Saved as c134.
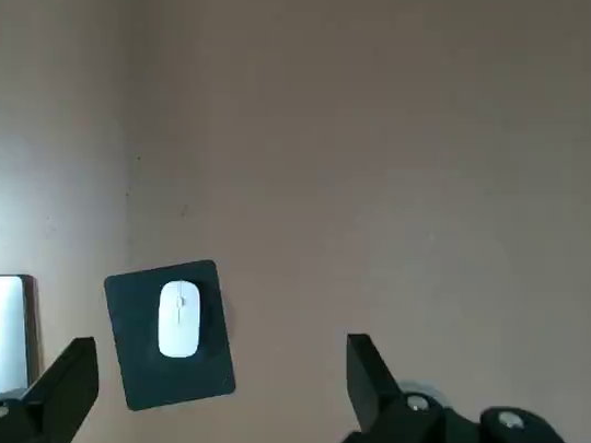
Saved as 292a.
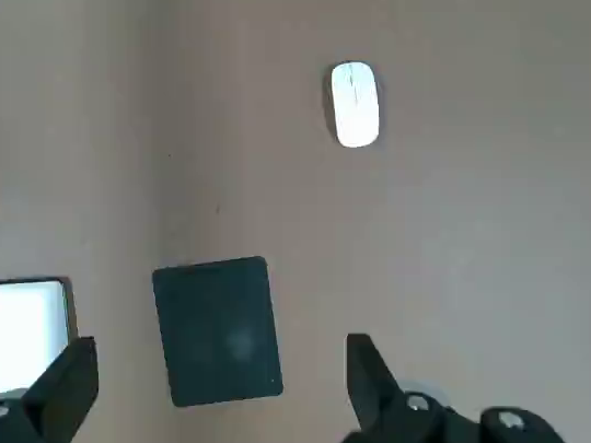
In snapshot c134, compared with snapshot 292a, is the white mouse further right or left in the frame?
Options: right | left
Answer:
left
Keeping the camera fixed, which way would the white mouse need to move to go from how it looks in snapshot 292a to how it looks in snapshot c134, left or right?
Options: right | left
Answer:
left
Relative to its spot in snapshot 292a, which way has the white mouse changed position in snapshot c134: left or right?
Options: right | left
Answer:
left
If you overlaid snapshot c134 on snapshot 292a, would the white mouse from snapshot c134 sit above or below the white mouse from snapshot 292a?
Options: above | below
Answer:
below
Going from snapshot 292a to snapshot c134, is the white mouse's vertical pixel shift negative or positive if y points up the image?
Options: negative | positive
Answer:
negative
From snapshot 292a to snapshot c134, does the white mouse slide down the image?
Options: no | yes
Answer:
yes
